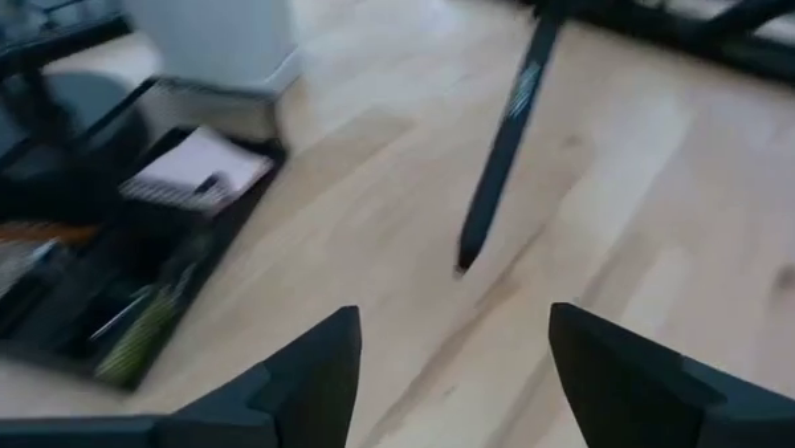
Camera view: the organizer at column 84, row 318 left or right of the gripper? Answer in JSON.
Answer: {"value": "left"}
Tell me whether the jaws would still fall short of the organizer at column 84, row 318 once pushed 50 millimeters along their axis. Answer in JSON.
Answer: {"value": true}
